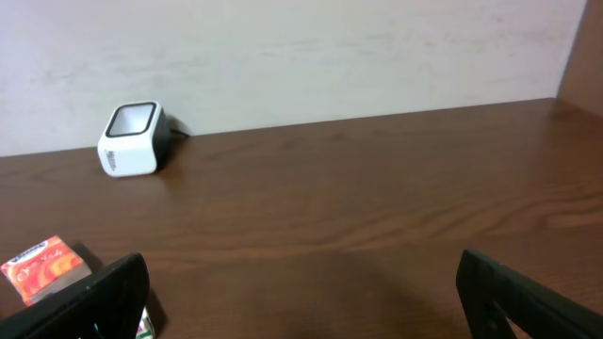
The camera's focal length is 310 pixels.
L/R offset to the orange-red packet from the tips?
a. 24cm left
b. 24cm right
a
Let me know the depth of the orange-red packet.
a. 29cm
b. 56cm
a
